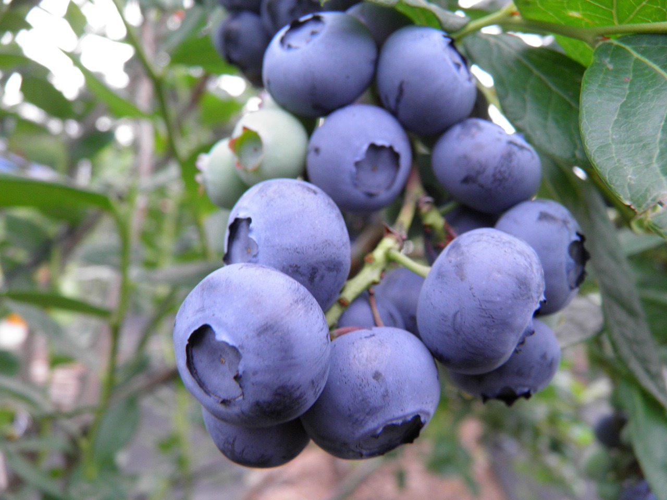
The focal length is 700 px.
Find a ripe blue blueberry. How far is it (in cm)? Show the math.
Pixel: (252, 346)
Endpoints: (212, 273), (292, 419)
Size in pixels = sqrt((292 - 212)**2 + (419 - 273)**2) = 166 px
Physical size ~ 1.7 cm
Distance from the camera = focal length * physical size / size in pixels = 700 * 1.7 / 166 = 7.2 cm
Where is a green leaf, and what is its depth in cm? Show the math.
Pixel: (534, 92)
Endpoints: (486, 35), (588, 161)
Size in pixels = sqrt((588 - 486)**2 + (161 - 35)**2) = 162 px
Physical size ~ 2.2 cm
Distance from the camera = focal length * physical size / size in pixels = 700 * 2.2 / 162 = 9.5 cm
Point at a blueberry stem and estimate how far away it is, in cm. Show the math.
Pixel: (383, 250)
Endpoints: (331, 327), (423, 186)
Size in pixels = sqrt((423 - 331)**2 + (327 - 186)**2) = 168 px
Physical size ~ 2.0 cm
Distance from the camera = focal length * physical size / size in pixels = 700 * 2.0 / 168 = 8.3 cm
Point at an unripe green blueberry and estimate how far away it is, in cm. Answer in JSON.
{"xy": [269, 145], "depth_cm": 9.1}
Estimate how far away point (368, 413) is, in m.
0.075
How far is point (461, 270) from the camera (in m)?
0.076
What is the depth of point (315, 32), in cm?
9.2
